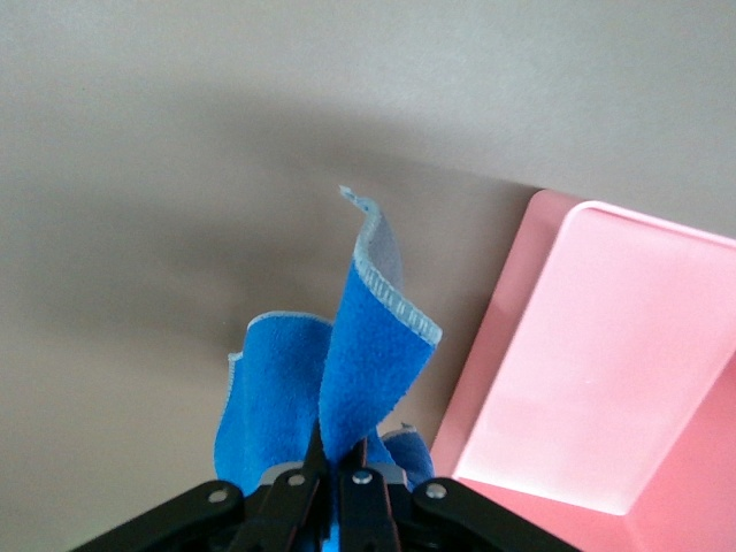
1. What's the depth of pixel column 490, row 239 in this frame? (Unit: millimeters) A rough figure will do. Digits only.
370
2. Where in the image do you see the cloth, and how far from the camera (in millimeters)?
column 350, row 381, 145 mm
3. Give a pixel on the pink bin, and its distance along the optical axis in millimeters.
column 597, row 357, 399 mm
